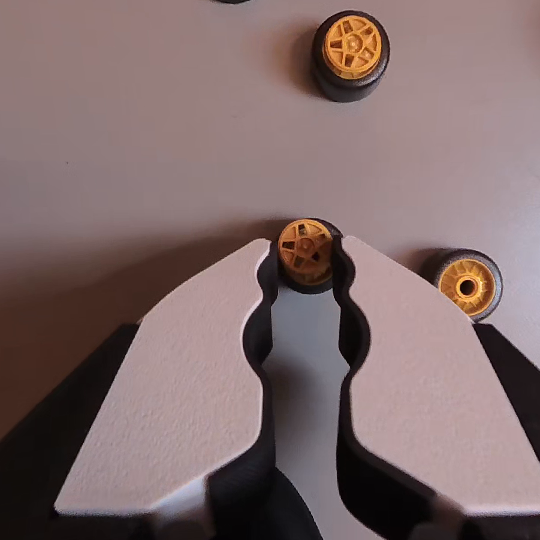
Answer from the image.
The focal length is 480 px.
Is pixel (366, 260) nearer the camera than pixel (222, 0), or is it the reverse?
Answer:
Pixel (366, 260).
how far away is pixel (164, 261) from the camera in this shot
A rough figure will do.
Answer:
~16 centimeters.
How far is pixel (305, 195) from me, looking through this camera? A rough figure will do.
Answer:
~16 centimeters.
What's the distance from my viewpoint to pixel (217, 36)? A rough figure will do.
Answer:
~16 centimeters.
